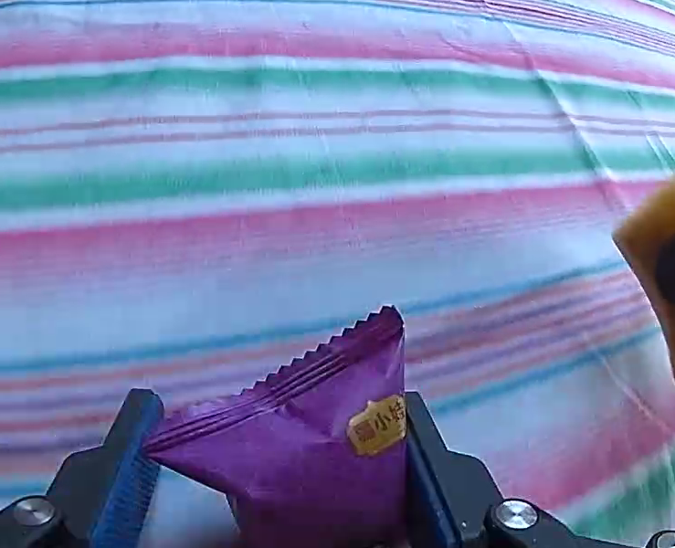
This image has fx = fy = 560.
What's the camera's distance to the spot at (x=218, y=268)?

0.150 m.

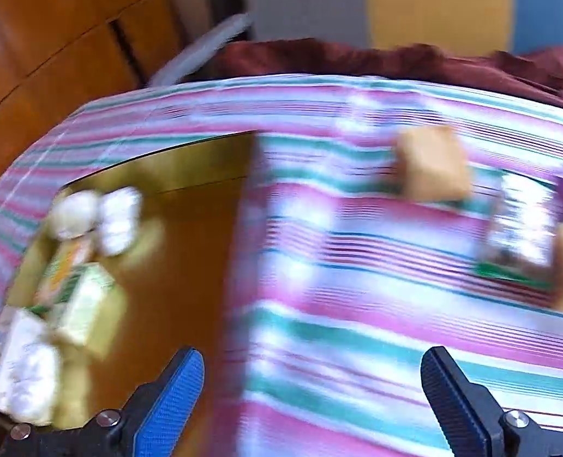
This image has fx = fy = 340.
What's the camera's distance to the spot at (x=144, y=120)?

0.510 m.

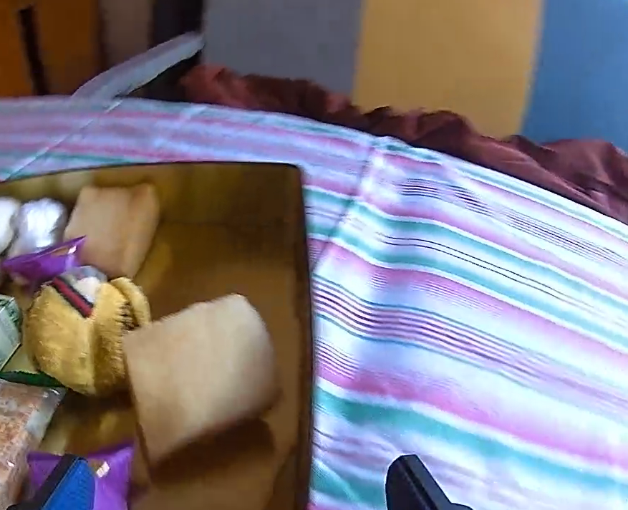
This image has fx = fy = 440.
What's the camera's distance to the spot at (x=8, y=63)?

0.895 m.

